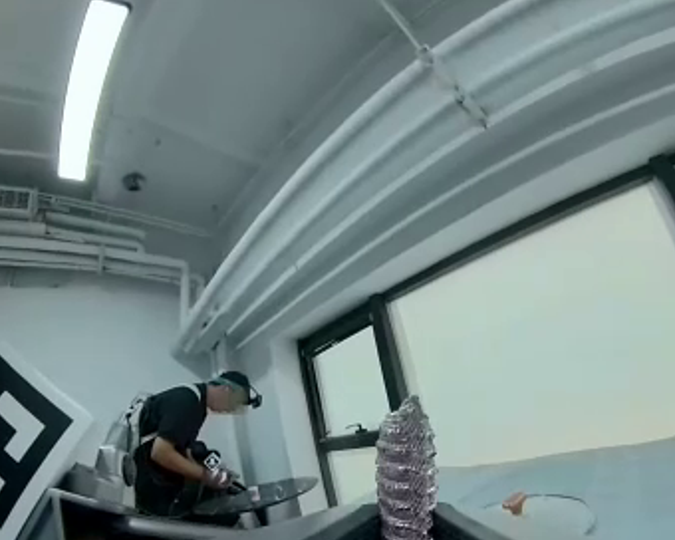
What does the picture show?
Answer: A tilted wide-angle view of a room with pipes along the ceiling, large dark-framed windows, a person in a cap leaning over a round table, and a ridged, shiny gripper finger in the foreground.
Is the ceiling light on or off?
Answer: on
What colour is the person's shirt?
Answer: black
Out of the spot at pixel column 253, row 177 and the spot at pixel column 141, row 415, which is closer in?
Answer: the spot at pixel column 141, row 415
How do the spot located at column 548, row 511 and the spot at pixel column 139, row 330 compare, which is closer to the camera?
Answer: the spot located at column 548, row 511
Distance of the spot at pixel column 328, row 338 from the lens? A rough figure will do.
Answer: 2.3 m
